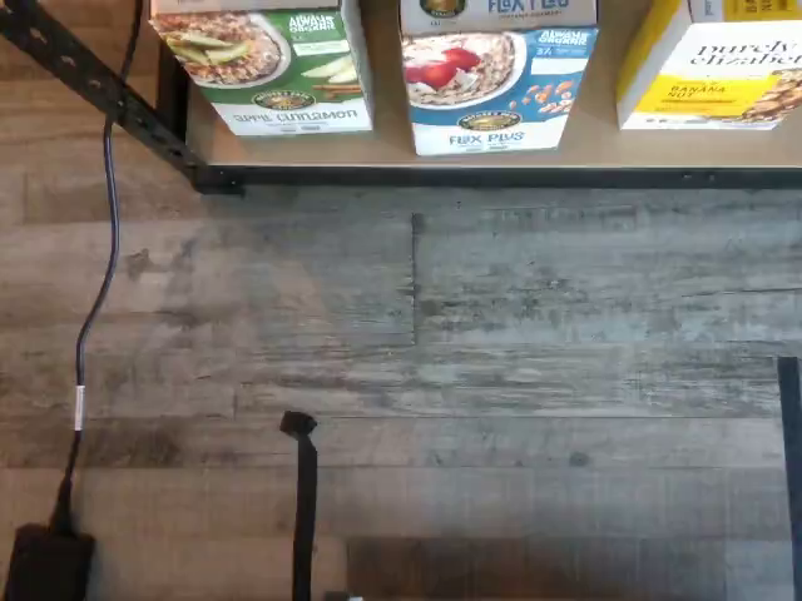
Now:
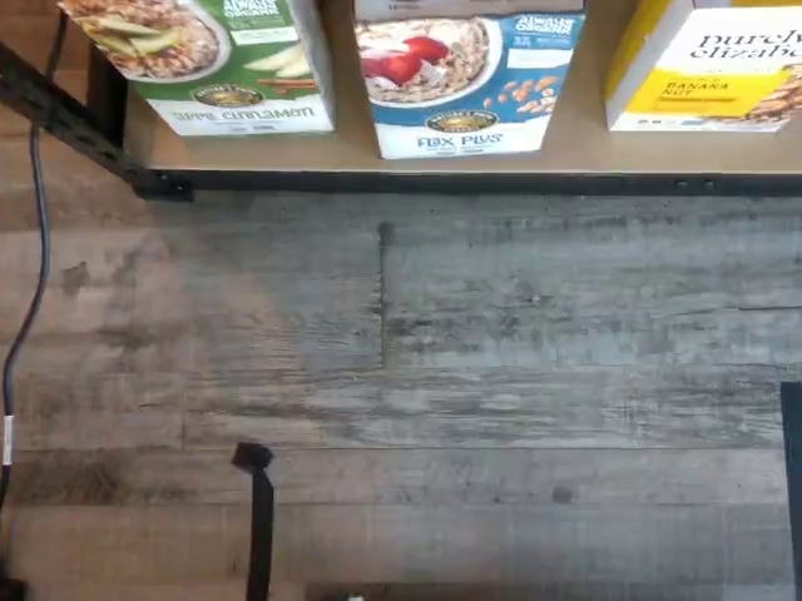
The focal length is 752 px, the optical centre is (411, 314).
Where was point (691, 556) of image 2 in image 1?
[695, 515]
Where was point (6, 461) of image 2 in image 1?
[77, 427]
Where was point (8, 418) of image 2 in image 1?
[79, 388]
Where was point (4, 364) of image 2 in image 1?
[77, 341]
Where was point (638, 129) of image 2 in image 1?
[646, 127]
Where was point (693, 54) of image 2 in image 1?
[693, 61]
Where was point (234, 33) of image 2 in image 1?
[296, 45]
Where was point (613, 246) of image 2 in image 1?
[625, 234]
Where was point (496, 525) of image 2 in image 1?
[518, 486]
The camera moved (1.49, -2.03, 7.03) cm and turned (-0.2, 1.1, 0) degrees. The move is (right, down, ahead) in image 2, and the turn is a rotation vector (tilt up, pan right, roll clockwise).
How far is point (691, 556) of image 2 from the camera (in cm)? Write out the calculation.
Same point in image 1: (695, 515)
Lens distortion: small
Corrected for the turn = (695, 515) rotated by (0.2, -1.1, 0) degrees = (678, 511)
Shift in y = 511 − 556 = -45 px
Pixels from centre = 511 − 314 = 197 px
Depth = (focal length × move down − pixels from centre × move ahead) / shift = (752 × (-2.03) − 197 × 7.03) / (-45) = (-1526.56 − 1384.91) / (-45) = -2911.47 / (-45) = 64.7 cm
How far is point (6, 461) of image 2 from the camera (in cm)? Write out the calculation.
Same point in image 1: (77, 427)
Lens distortion: small
Corrected for the turn = (77, 427) rotated by (0.2, -1.1, 0) degrees = (60, 425)
Shift in x = 60 − 6 = 54 px
Pixels from centre = 60 − 411 = -351 px
Depth = (focal length × move right − pixels from centre × move ahead) / shift = (752 × 1.49 − (-351) × 7.03) / 54 = (1120.48 − (-2467.53)) / 54 = 3588.01 / 54 = 66.4 cm
